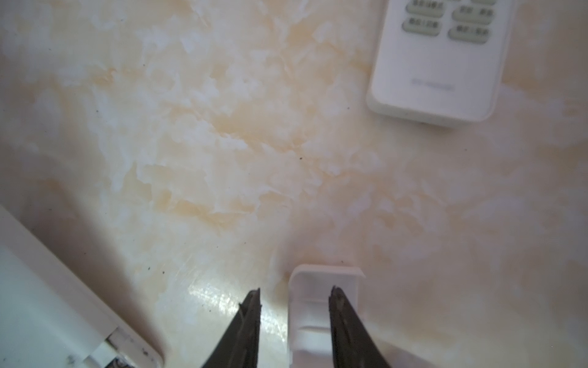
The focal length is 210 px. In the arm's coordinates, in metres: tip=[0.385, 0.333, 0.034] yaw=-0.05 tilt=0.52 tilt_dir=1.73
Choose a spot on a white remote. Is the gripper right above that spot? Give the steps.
White remote: at (444, 40)
Where the gripper would land: (294, 282)
Offset right in the image ≈ 0.071 m
Offset up in the image ≈ 0.111 m
Image right, in the arm's axes = (cos(yaw), sin(yaw)) = (cos(-0.05), sin(-0.05)) = (0.999, -0.050)
Image up, in the arm's axes = (-sin(yaw), cos(yaw)) = (0.050, 0.999)
Move = offset right * image right + offset up * image up = 0.071 * (0.999, -0.050) + 0.111 * (0.050, 0.999) = (0.076, 0.107) m
New position = tip + move = (0.385, 0.333) + (0.076, 0.107) = (0.461, 0.440) m
Length of the move = sqrt(0.076^2 + 0.107^2) = 0.131 m
Lined up (within 0.02 m)? 0.131 >= 0.02, so no
